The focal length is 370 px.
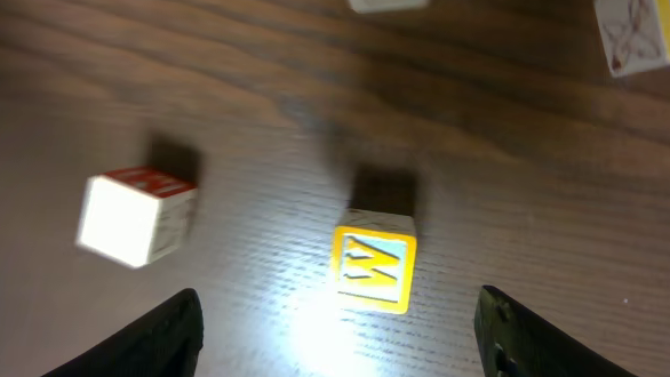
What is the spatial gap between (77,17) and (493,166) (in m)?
0.196

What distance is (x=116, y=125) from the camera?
0.173m

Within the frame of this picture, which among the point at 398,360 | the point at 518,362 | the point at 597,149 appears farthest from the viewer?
the point at 398,360

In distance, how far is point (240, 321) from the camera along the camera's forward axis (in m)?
0.179

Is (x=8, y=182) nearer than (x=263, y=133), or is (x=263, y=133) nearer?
(x=263, y=133)

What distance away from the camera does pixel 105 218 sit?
0.477ft

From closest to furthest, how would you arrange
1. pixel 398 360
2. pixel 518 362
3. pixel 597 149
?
pixel 518 362
pixel 597 149
pixel 398 360

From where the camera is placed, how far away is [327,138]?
158mm

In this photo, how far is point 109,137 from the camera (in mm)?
174

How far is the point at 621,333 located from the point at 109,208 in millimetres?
212

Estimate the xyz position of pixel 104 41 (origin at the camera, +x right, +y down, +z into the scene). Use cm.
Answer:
(-10.5, -6.7, 16.7)

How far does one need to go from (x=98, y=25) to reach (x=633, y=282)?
25.4 centimetres

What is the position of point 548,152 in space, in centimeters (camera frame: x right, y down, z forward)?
(8.4, -1.4, 14.5)

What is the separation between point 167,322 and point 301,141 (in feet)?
0.322

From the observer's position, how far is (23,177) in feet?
0.608

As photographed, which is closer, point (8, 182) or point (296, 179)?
point (296, 179)

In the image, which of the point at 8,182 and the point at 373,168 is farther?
the point at 8,182

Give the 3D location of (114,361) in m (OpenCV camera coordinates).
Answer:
(-0.037, 0.029, 0.061)

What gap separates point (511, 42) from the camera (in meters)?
0.141

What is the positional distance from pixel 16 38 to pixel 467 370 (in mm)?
260

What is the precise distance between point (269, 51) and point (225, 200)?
6.9cm

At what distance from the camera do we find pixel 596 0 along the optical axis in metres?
0.134

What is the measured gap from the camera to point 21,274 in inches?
7.70
